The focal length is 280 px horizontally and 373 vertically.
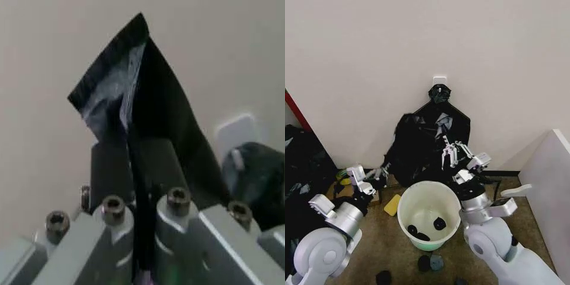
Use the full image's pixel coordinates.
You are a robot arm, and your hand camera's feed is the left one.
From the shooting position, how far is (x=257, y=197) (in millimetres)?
312

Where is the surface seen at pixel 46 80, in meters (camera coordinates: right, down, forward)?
(-0.188, -0.091, 0.512)

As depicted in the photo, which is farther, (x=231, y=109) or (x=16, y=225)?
(x=16, y=225)

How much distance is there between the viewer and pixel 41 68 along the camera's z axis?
51.4cm

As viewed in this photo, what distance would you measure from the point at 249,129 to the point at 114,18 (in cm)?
23.2

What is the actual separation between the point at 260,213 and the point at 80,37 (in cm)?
33.8

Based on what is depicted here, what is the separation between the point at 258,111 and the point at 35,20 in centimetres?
41.0

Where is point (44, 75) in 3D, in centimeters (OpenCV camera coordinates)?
(-19.2, -9.9, 51.3)

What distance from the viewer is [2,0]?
55.1cm

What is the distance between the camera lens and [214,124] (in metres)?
0.39

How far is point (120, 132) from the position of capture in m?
0.13

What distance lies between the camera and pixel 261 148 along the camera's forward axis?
0.34 meters

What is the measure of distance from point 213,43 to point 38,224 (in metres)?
0.42

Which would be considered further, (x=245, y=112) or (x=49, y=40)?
(x=49, y=40)

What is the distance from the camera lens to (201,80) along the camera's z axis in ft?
1.28

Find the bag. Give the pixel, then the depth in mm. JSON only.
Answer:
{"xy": [161, 99], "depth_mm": 138}

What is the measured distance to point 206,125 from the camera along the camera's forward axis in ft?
1.28

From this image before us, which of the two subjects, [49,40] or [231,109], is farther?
[49,40]
